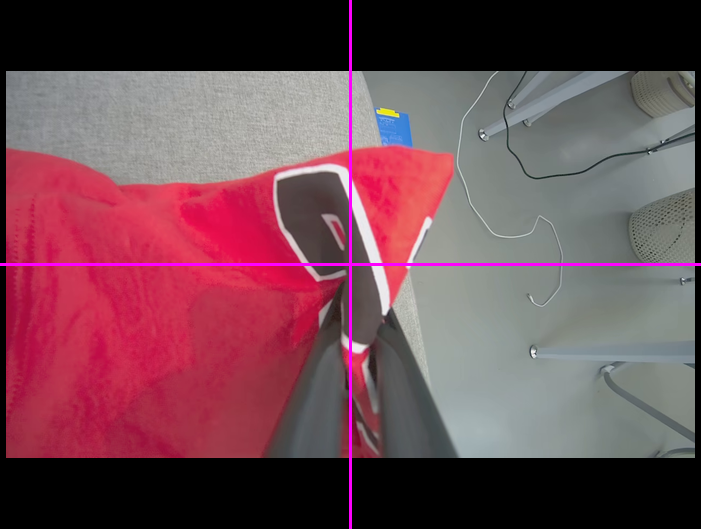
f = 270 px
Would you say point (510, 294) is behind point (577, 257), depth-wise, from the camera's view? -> nope
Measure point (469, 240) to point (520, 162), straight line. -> around 401 mm
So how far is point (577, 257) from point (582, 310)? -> around 198 mm
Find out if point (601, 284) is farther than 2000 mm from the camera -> nope
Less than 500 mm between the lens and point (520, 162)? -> nope
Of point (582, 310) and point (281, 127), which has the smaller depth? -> point (281, 127)
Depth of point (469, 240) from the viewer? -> around 822 mm
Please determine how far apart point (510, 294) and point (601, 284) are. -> around 485 mm
